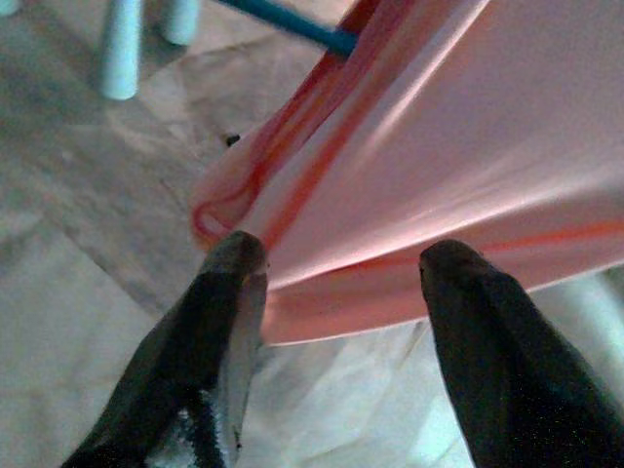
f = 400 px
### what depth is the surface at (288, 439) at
The surface at (288, 439) sits about 29.2 inches away.

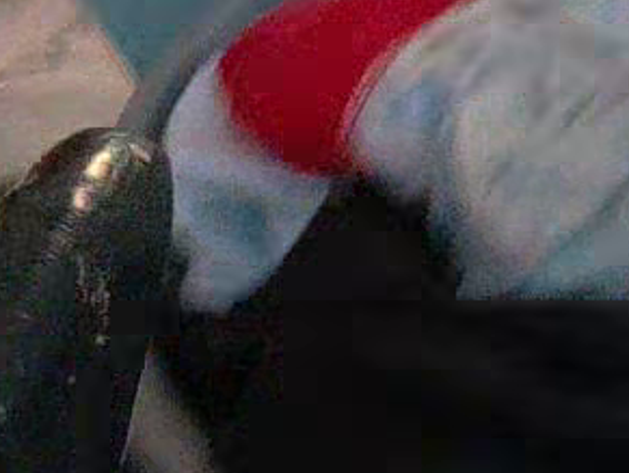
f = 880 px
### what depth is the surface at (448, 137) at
The surface at (448, 137) sits about 9.7 inches away.

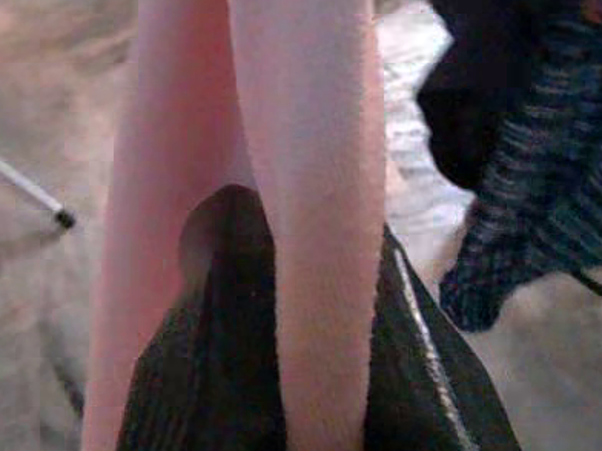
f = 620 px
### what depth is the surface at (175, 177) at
The surface at (175, 177) sits about 3.9 inches away.

